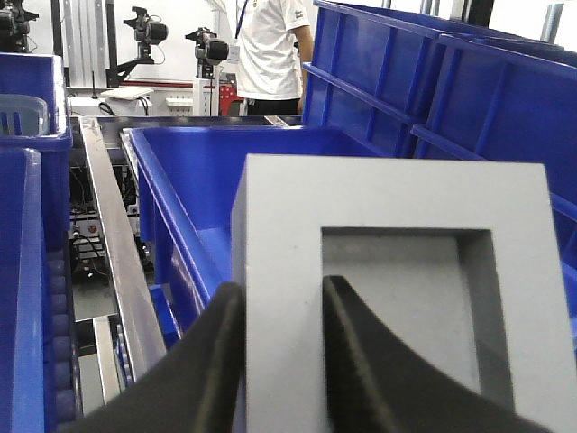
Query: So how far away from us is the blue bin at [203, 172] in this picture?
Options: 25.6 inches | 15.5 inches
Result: 25.6 inches
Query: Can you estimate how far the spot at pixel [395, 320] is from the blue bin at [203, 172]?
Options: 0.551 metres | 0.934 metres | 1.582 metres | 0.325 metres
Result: 0.551 metres
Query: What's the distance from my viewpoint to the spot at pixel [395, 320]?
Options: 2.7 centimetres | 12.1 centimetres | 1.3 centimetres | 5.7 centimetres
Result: 12.1 centimetres
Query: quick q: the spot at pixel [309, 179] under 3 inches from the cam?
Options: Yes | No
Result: No
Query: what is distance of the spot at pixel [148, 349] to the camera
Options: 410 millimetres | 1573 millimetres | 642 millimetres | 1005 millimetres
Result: 410 millimetres
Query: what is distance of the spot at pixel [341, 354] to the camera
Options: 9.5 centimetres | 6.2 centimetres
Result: 9.5 centimetres
